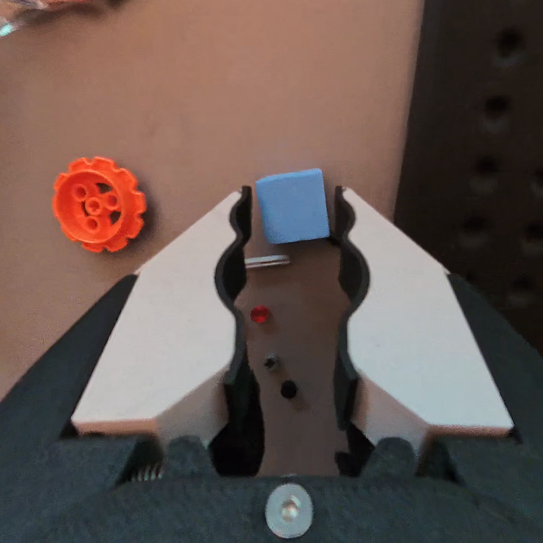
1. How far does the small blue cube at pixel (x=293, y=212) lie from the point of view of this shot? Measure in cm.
14.8 cm
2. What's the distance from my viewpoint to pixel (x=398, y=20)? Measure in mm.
144 mm
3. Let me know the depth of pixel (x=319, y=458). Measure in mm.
209 mm
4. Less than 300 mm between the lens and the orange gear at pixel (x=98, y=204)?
Yes
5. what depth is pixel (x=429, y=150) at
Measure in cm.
14.1 cm
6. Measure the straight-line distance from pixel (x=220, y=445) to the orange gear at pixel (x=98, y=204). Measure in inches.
5.0 in
